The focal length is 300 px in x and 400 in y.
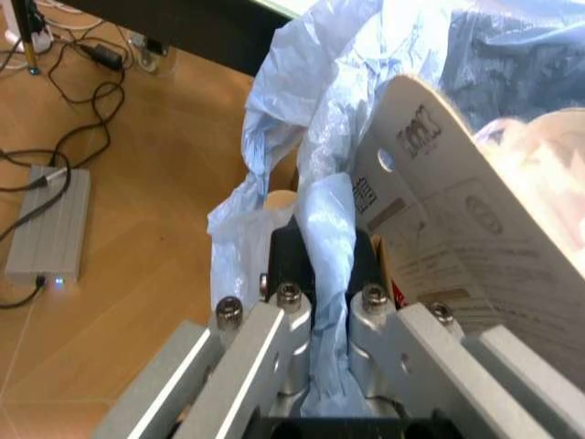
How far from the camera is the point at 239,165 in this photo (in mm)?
1140

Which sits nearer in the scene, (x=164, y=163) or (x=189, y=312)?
(x=189, y=312)

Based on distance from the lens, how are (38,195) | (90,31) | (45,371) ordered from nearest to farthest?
(45,371) → (38,195) → (90,31)

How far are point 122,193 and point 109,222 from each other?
0.285ft

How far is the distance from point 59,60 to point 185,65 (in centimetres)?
44.0

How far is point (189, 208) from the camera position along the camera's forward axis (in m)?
0.977

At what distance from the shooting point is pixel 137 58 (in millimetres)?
1160

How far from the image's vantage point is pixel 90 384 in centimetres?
67.9

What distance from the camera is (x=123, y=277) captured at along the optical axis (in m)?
0.808

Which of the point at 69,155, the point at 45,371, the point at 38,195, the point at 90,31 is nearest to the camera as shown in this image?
the point at 45,371

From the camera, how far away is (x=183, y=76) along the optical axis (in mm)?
1243

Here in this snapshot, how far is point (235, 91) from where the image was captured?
52.41 inches

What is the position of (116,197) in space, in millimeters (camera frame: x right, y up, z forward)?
(-530, 55, 901)

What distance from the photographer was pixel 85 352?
27.61 inches

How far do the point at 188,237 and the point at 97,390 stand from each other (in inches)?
14.98

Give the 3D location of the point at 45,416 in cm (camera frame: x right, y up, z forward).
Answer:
(-52.1, -31.1, 62.6)

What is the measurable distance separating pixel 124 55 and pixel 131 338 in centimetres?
86.6

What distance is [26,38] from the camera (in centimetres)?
90.2

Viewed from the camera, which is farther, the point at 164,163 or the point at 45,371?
the point at 164,163

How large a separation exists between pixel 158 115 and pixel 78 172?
0.339 meters

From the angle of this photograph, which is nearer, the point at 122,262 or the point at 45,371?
the point at 45,371

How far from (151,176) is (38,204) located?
11.80 inches

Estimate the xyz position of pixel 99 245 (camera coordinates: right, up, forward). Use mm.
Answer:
(-531, -51, 819)
